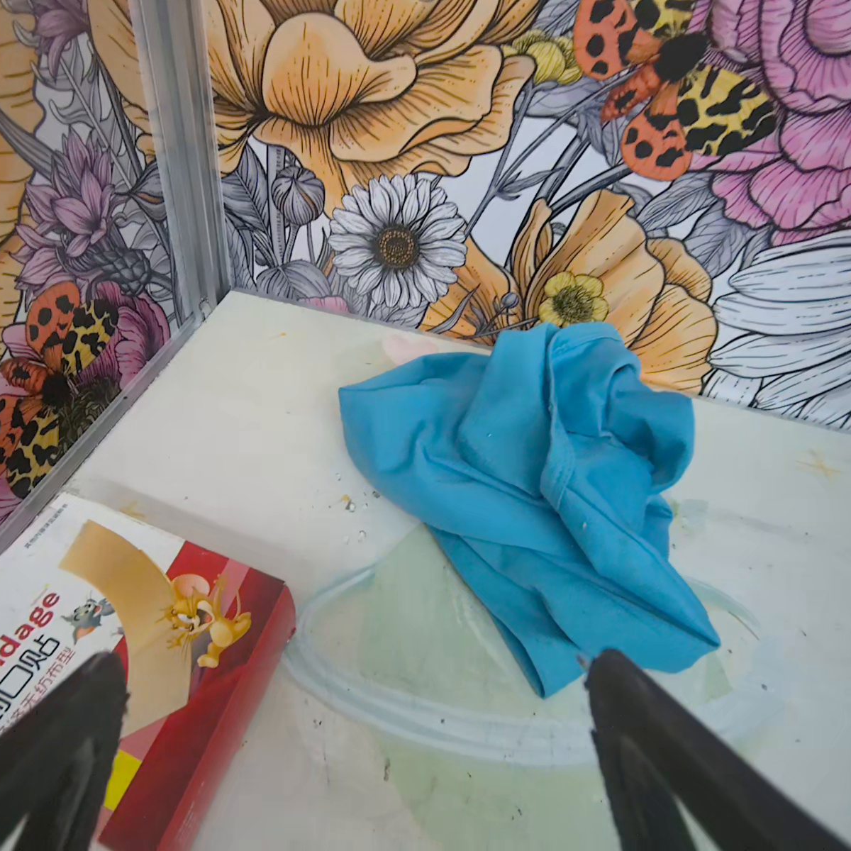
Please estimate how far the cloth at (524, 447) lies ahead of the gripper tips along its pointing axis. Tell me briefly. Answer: Around 0.176 m forward.
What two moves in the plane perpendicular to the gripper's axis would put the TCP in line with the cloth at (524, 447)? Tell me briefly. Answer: The gripper should go 0.099 m right and 0.055 m down.
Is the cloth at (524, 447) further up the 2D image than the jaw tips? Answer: Yes.
